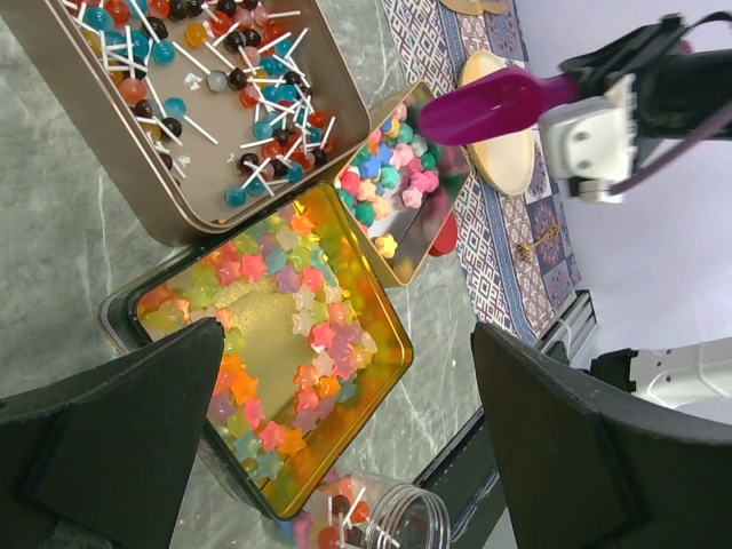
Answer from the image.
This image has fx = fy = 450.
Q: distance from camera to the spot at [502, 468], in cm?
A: 11.8 centimeters.
